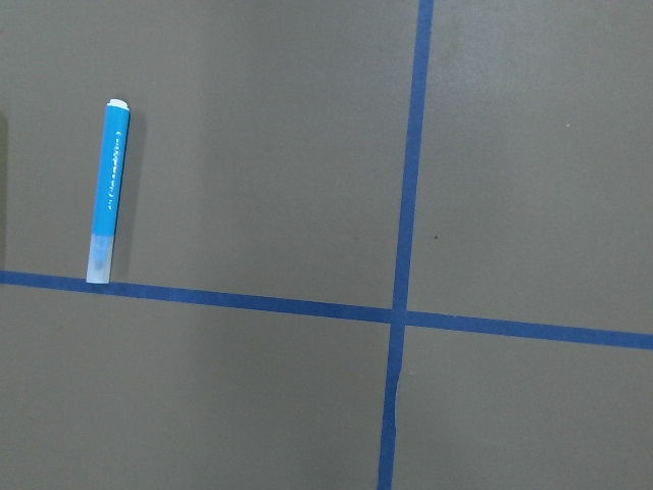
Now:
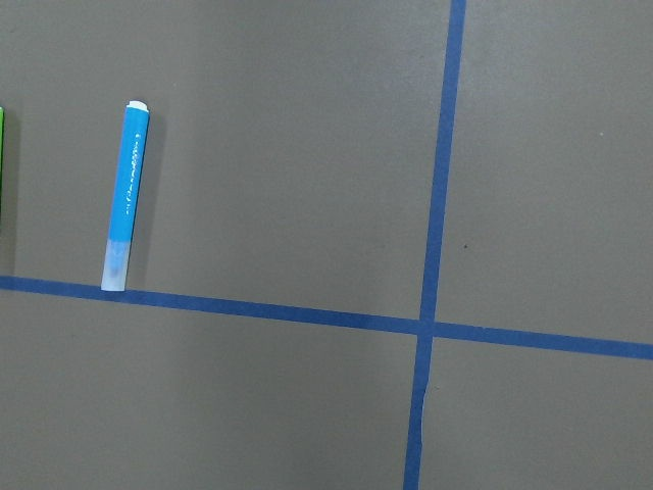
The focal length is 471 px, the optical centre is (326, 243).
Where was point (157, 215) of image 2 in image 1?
[139, 211]
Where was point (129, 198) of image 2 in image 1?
[111, 194]
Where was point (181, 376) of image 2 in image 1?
[163, 365]
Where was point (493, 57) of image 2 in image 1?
[461, 51]
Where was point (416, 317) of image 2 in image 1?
[389, 307]
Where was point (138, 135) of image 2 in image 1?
[118, 132]
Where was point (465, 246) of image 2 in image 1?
[436, 236]
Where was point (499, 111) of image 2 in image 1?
[468, 104]
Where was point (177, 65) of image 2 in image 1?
[156, 65]
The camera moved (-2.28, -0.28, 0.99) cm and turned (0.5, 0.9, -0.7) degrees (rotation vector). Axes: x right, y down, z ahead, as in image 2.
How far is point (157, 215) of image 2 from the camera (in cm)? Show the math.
Same point in image 1: (139, 211)
Lens distortion: small
Corrected for the turn = (139, 211) rotated by (-0.5, -0.9, 0.7) degrees = (131, 213)
Shift in x = 131 - 157 = -26 px
Pixels from centre = 131 - 326 = -195 px
Depth = (focal length * move right - pixels from centre * move ahead) / shift = (471 * (-2.28) - (-195) * 0.99) / (-26) = (-1073.88 - (-193.05)) / (-26) = -880.83 / (-26) = 33.9 cm
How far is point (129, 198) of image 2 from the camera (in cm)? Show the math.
Same point in image 1: (111, 194)
Lens distortion: small
Corrected for the turn = (111, 194) rotated by (-0.5, -0.9, 0.7) degrees = (103, 195)
Shift in x = 103 - 129 = -26 px
Pixels from centre = 103 - 326 = -223 px
Depth = (focal length * move right - pixels from centre * move ahead) / shift = (471 * (-2.28) - (-223) * 0.99) / (-26) = (-1073.88 - (-220.77)) / (-26) = -853.11 / (-26) = 32.8 cm
